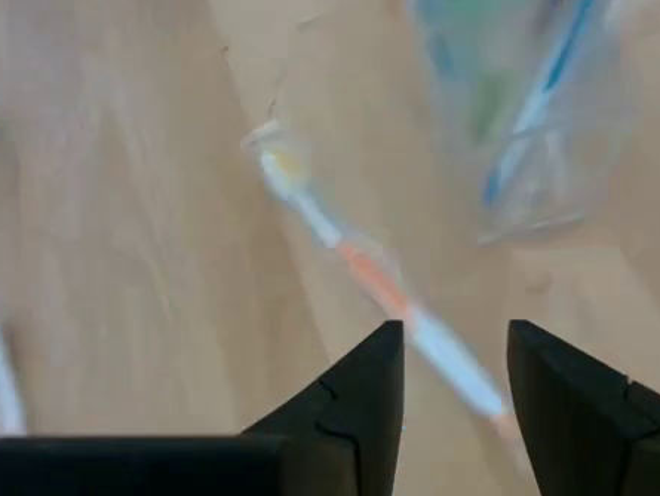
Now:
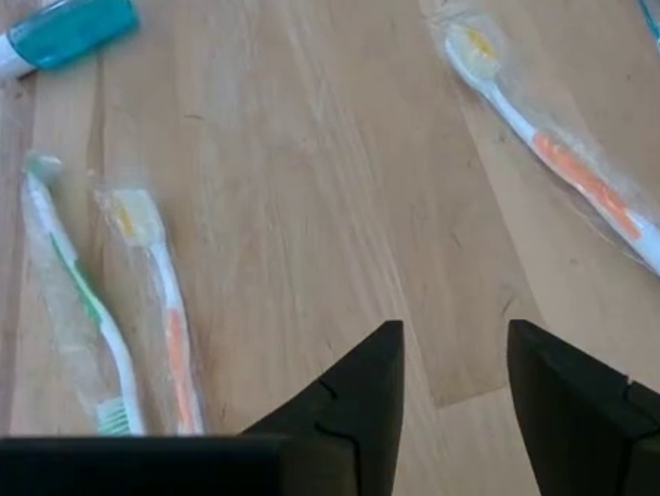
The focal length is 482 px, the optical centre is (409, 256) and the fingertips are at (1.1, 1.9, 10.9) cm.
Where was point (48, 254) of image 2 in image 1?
out of view
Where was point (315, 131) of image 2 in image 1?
[153, 242]
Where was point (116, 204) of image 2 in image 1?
out of view
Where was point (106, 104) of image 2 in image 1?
out of view
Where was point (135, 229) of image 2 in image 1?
out of view
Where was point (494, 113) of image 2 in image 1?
[305, 224]
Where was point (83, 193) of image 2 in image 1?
out of view
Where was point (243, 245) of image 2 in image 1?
[87, 359]
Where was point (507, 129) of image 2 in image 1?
[316, 240]
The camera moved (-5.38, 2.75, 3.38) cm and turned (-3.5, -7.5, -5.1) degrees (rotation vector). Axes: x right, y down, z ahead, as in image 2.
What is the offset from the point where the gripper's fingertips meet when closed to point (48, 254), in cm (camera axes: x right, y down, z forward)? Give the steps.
In image 1: out of view, so can't triangulate
Depth ≈ 24.3 cm
Right of the camera ≈ -18.5 cm
Down from the camera ≈ -0.1 cm
Offset = (right, down, depth) - fingertips = (-18.5, -0.1, 24.3) - (1.1, 1.9, 10.9) = (-19.6, -2.0, 13.4) cm
Between the fingers? no
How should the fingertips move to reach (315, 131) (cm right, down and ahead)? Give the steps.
In image 1: (153, 242)
Lens distortion: small
Corrected for the turn = (153, 242) rotated by (3.5, 7.5, 5.1) degrees = (231, 195)
Parallax in x = 231 - 315 = -84 px
Pixels from centre = 231 - 409 = -178 px
Depth = (focal length · move right - pixels from centre · move ahead) / parallax = (482 · (-5.38) - (-178) · 3.38) / (-84) = (-2593.16 - (-601.64)) / (-84) = -1991.52 / (-84) = 23.7 cm
Right of the camera = (x - centre x) · depth / focal length = (315 - 409) · 23.7 / 482 = -4.6 cm
Down from the camera = (y - centre y) · depth / focal length = (131 - 256) · 23.7 / 482 = -6.1 cm
Offset = (right, down, depth) - fingertips = (-4.6, -6.1, 23.7) - (1.1, 1.9, 10.9) = (-5.7, -8.0, 12.8) cm
Between the fingers? no
